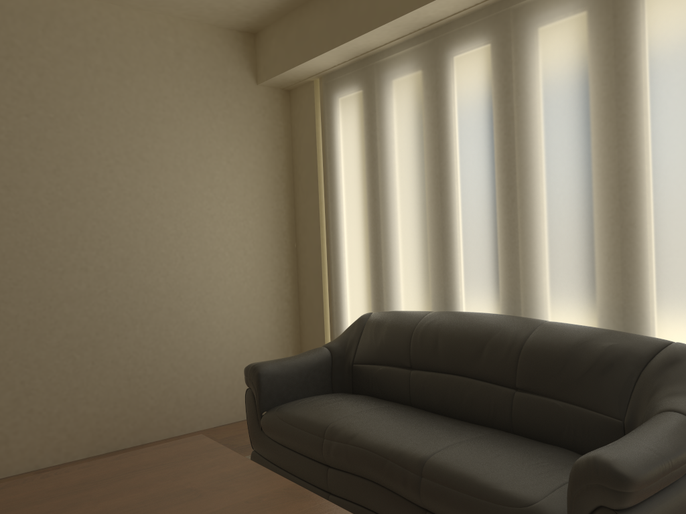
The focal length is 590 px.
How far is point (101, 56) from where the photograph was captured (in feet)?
13.0

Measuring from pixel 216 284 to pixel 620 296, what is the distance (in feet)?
9.19

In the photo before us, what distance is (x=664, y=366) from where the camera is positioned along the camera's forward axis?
230 cm

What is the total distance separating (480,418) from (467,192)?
129 centimetres

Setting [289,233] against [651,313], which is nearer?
[651,313]

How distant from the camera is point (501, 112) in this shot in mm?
3211

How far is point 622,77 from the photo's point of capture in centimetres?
269

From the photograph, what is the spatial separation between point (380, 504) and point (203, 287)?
234 centimetres

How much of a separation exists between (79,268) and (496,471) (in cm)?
291

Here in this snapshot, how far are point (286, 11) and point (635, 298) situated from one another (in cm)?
303

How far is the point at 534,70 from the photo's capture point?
120 inches

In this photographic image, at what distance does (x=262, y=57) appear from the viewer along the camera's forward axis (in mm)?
4594

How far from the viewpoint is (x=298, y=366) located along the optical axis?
354cm

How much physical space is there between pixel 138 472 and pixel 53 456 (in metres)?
1.87

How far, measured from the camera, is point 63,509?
6.42 feet

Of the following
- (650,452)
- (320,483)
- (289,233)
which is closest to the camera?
(650,452)

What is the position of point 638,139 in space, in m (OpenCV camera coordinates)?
(1.31, -0.52, 2.64)

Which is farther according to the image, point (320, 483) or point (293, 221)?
point (293, 221)

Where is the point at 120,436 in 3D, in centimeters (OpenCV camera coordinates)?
(-150, 121, 400)

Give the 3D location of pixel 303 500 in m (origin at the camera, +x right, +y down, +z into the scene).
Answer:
(-0.13, 0.80, 1.95)

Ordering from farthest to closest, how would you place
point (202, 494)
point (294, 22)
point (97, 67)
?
1. point (294, 22)
2. point (97, 67)
3. point (202, 494)

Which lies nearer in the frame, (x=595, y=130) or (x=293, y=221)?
(x=595, y=130)

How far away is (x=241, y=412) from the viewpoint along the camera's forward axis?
4563 mm
